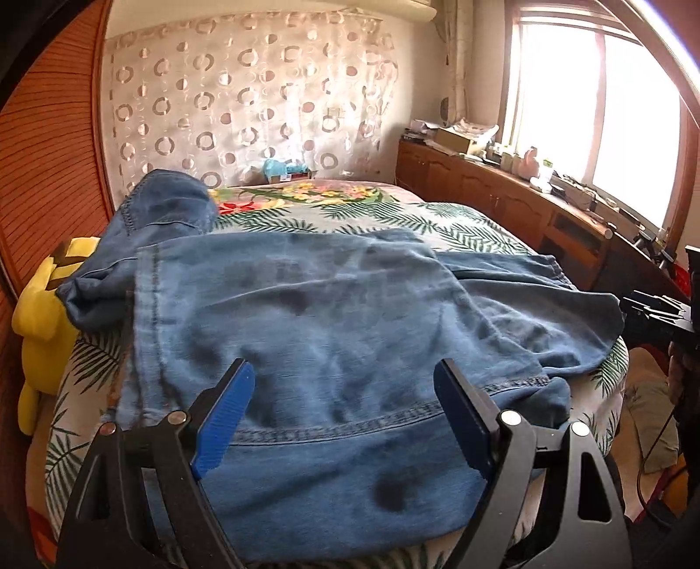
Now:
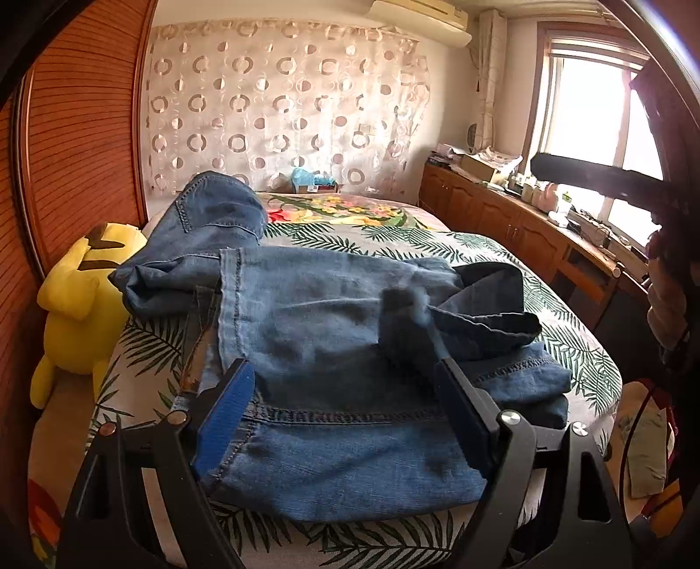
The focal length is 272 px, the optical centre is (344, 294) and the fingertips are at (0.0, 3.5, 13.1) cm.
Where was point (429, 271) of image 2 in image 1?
[391, 242]
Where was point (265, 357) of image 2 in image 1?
[185, 364]
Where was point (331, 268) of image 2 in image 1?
[270, 253]
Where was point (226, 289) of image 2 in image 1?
[141, 290]
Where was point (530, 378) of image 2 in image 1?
[519, 365]
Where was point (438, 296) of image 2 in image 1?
[401, 268]
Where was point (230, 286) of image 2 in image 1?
[146, 287]
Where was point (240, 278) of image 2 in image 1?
[158, 276]
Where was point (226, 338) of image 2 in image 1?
[144, 345]
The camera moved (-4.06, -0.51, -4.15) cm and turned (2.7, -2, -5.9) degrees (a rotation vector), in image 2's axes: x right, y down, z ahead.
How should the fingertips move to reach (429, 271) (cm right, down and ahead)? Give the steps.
In image 1: (391, 242)
Lens distortion: too large to triangulate
Depth ≈ 29.6 cm
Right of the camera ≈ 9.7 cm
Down from the camera ≈ -2.6 cm
From the fingertips = (right, down, depth) - fingertips = (9.7, -2.6, 29.6) - (0.0, 3.5, 13.1) = (9.7, -6.1, 16.5) cm
Between the fingers? no
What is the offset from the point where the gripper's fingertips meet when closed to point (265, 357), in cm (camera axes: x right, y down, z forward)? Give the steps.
In image 1: (185, 364)
Lens distortion: too large to triangulate
Depth ≈ 18.9 cm
Right of the camera ≈ -5.8 cm
Down from the camera ≈ 4.6 cm
From the fingertips = (right, down, depth) - fingertips = (-5.8, 4.6, 18.9) - (0.0, 3.5, 13.1) = (-5.8, 1.1, 5.8) cm
Between the fingers? no
